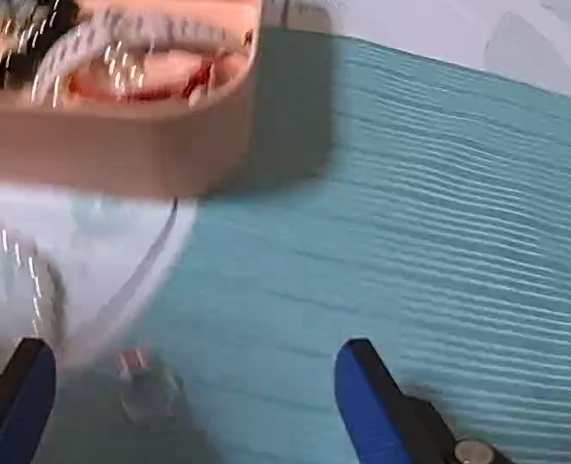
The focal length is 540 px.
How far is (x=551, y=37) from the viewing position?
268 millimetres

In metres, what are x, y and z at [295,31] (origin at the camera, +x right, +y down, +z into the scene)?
(0.007, -0.095, 0.242)

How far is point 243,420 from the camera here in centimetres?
14.7

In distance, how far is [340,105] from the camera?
21.7cm

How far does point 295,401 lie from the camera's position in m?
0.152

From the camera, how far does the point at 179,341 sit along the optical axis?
158 millimetres

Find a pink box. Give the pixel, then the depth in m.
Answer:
[53, 130], 0.152 m

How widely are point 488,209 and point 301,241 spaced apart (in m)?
0.077

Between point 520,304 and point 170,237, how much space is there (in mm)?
126

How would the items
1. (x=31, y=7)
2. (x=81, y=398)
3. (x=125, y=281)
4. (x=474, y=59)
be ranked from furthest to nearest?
1. (x=474, y=59)
2. (x=31, y=7)
3. (x=125, y=281)
4. (x=81, y=398)

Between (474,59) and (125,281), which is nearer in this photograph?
(125,281)

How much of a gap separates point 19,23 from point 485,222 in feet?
0.744

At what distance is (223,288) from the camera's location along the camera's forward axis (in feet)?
0.553

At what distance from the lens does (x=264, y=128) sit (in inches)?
8.14

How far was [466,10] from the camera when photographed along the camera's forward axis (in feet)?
0.887

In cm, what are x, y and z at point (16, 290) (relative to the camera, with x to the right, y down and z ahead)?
(-8.8, 2.0, 15.9)

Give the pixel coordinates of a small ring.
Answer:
(149,382)

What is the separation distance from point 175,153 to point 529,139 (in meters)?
0.158

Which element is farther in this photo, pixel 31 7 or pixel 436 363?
pixel 31 7
